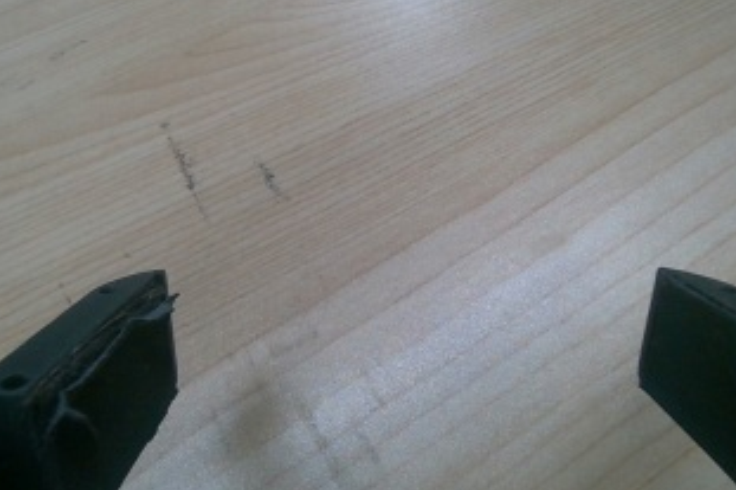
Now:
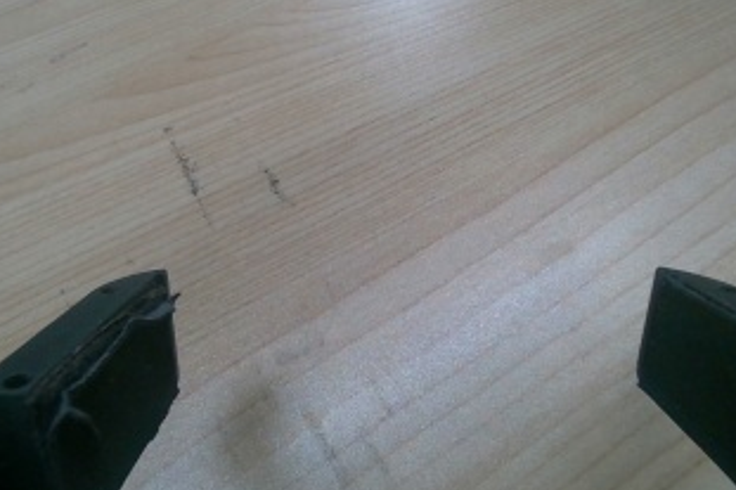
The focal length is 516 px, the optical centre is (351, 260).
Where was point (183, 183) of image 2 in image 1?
[179, 178]
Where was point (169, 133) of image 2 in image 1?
[166, 129]
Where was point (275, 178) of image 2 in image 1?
[270, 173]
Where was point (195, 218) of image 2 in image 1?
[191, 213]
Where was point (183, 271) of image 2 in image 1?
[179, 263]
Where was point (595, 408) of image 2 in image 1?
[584, 398]
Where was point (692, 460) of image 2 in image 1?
[680, 449]
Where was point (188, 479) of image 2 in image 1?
[182, 468]
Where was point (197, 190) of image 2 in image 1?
[193, 185]
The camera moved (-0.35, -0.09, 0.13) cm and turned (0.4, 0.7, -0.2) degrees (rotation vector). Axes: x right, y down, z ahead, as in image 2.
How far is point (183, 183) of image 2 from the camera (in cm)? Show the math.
Match in image 1: (179, 178)
Lens distortion: small
Without the rotation = (179, 178) rotated by (-0.4, -0.7, 0.2) degrees = (172, 181)
Parallax in x = 172 - 183 = -11 px
Pixels from centre = 172 - 351 = -179 px
Depth = (focal length · move right - pixels from centre · move ahead) / parallax = (516 · (-0.35) - (-179) · 0.13) / (-11) = (-180.6 - (-23.27)) / (-11) = -157.33 / (-11) = 14.3 cm
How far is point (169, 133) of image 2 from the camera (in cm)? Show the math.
Match in image 1: (166, 129)
Lens distortion: small
Without the rotation = (166, 129) rotated by (-0.4, -0.7, 0.2) degrees = (160, 132)
Parallax in x = 160 - 169 = -9 px, too small to triangulate
Depth ≈ 16.0 cm
